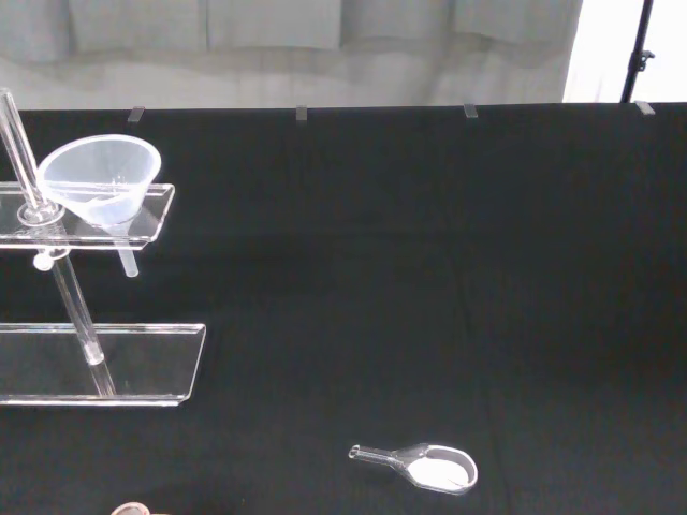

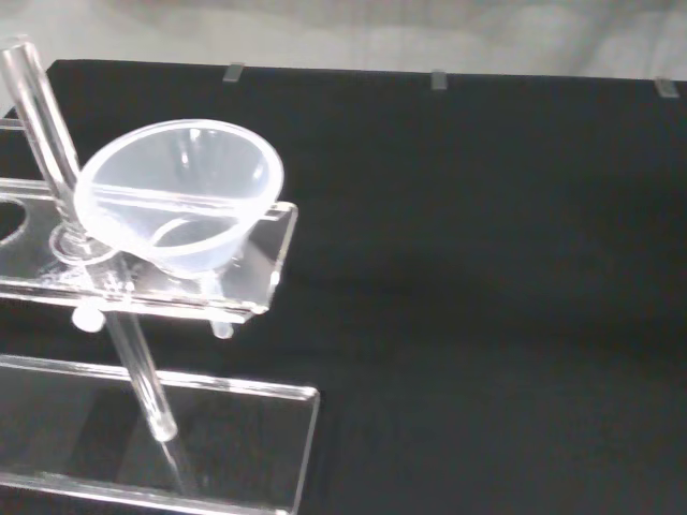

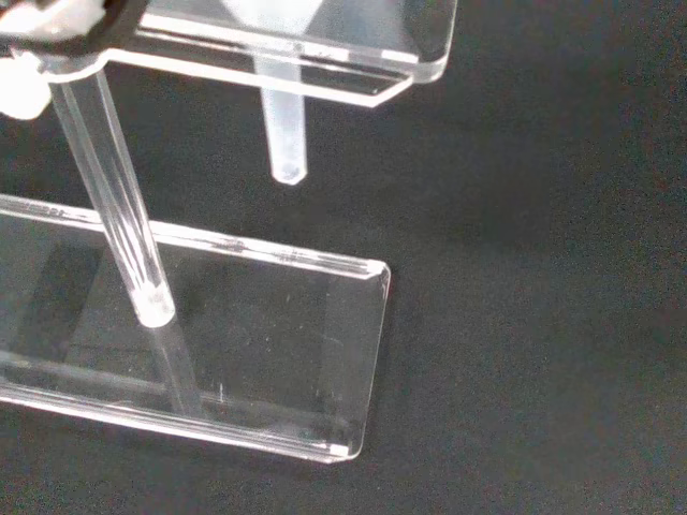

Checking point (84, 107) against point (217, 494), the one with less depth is point (84, 107).
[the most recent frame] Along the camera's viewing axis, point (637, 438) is 10.9 inches out.
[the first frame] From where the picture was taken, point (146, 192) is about 19.8 inches away.
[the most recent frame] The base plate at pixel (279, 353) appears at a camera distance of 11.2 inches.
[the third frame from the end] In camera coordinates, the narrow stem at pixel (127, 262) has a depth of 21.8 inches.
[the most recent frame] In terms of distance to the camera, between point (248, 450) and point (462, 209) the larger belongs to point (462, 209).
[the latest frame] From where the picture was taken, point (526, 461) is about 10.5 inches away.
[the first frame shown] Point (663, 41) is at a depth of 51.0 inches.
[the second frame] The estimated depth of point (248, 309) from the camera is 11.4 inches.
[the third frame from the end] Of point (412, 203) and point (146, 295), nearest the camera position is point (146, 295).
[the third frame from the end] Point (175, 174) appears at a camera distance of 35.1 inches.
